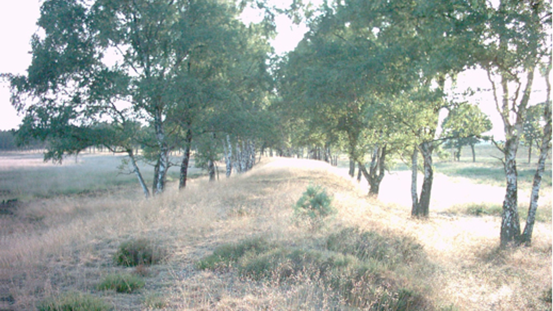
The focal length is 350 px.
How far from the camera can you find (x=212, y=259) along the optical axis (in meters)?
6.70

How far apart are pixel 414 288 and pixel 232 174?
27.1 meters

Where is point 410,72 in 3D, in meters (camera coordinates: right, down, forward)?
(5.31, -3.28, 13.88)

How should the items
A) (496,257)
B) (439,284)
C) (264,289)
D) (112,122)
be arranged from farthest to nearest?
(112,122), (496,257), (439,284), (264,289)

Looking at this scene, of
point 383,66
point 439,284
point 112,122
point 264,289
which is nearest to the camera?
point 264,289

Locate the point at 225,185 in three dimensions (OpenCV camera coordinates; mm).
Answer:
(-2903, 1667, 19797)

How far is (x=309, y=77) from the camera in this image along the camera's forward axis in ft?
52.1

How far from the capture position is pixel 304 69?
17.0 m

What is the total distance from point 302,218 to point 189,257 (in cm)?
348

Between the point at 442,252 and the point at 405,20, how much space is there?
28.7ft

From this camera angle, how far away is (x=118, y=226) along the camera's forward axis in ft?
33.1

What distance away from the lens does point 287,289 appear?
5391 millimetres

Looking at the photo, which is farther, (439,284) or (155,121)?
(155,121)

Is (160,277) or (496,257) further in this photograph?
(496,257)

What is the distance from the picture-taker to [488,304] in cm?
606

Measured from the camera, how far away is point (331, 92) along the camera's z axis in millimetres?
15906

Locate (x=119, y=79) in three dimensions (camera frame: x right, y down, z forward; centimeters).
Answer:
(-700, -337, 1564)

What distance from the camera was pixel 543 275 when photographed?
8.26m

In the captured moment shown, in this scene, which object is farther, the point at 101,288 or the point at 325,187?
the point at 325,187

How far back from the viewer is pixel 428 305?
5.13 m

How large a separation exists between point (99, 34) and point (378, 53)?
41.1 ft

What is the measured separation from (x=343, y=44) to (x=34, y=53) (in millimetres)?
14288

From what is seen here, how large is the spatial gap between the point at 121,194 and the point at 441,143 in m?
26.7
